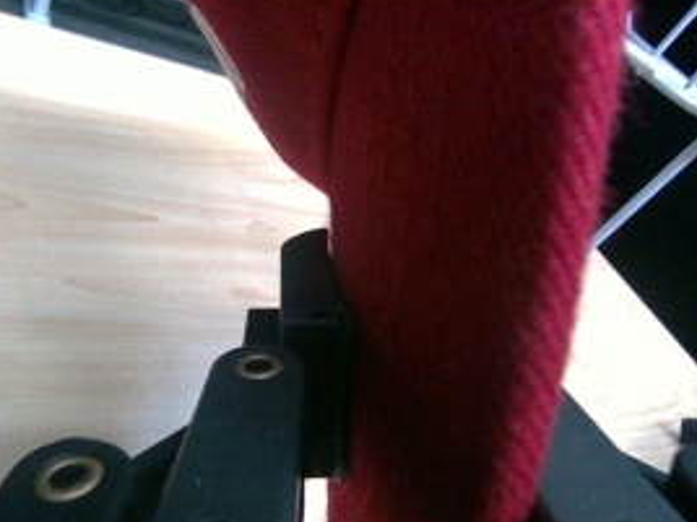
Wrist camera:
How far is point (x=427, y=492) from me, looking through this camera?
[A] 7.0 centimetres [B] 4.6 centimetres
[A] 7.0 centimetres
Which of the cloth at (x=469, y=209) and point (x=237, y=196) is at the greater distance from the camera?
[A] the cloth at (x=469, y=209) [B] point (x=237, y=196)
[B] point (x=237, y=196)
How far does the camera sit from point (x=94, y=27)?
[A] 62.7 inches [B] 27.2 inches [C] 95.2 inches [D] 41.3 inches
[A] 62.7 inches
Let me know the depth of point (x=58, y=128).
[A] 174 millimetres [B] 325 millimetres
[B] 325 millimetres
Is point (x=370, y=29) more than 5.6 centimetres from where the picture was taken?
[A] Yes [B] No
[A] Yes
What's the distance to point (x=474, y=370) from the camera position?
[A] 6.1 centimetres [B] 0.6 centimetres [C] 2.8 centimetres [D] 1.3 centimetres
[A] 6.1 centimetres
